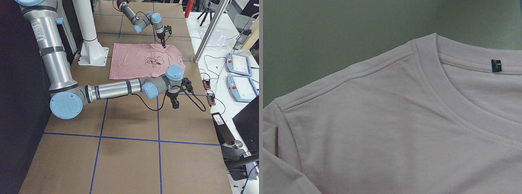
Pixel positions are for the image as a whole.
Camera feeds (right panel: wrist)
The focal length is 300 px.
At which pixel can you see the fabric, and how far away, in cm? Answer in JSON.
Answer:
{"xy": [413, 164], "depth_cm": 23.8}

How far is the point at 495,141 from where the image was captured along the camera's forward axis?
24.6 centimetres

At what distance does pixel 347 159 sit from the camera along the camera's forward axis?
238mm

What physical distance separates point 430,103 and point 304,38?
0.134 m

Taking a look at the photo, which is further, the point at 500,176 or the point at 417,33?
the point at 417,33

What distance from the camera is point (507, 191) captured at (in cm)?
23.1

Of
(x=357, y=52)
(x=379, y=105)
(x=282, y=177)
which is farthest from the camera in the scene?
(x=357, y=52)

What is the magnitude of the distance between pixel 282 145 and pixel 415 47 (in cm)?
14.4

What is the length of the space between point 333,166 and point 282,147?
0.046 m

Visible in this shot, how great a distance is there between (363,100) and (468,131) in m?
0.088

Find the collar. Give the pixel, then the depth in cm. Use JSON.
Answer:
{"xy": [459, 98], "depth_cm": 26.0}

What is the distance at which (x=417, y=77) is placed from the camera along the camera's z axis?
268 millimetres

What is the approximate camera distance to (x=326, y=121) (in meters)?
0.251

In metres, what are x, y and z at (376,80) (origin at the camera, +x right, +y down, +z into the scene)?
(-0.014, -0.015, 0.267)

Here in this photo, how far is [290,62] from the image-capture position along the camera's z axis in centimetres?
27.3

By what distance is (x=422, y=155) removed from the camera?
24.1 centimetres

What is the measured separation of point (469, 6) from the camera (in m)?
0.299

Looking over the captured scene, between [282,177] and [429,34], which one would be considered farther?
[429,34]

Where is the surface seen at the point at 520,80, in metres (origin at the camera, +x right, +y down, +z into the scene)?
(0.107, -0.014, 0.268)
